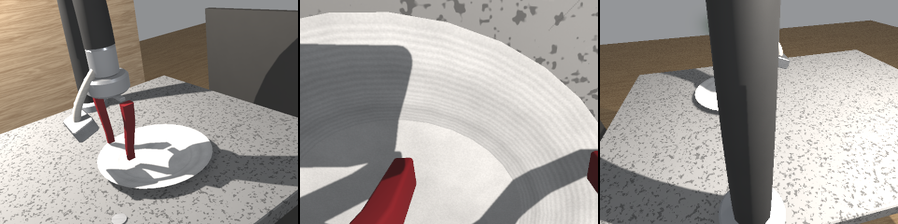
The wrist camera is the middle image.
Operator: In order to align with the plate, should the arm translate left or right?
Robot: Left.
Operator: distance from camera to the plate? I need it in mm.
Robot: Roughly 102 millimeters.
